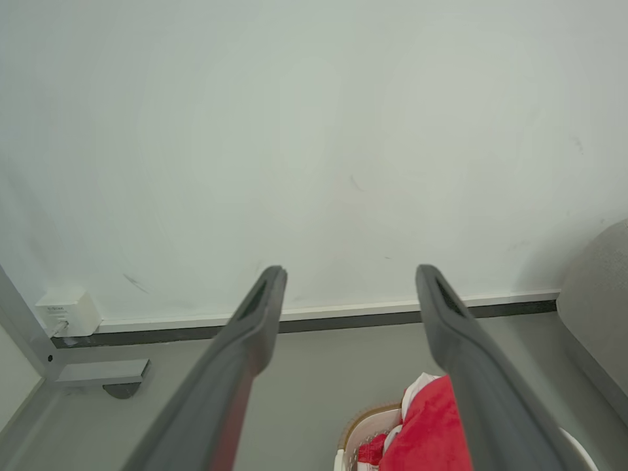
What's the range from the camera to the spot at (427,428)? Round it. about 0.40 metres
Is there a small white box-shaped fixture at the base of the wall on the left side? Yes, a small white box-shaped fixture is at the base of the wall on the left.
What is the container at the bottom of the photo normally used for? It is normally used for holding and storing items.
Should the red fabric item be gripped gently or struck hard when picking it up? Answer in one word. Gently
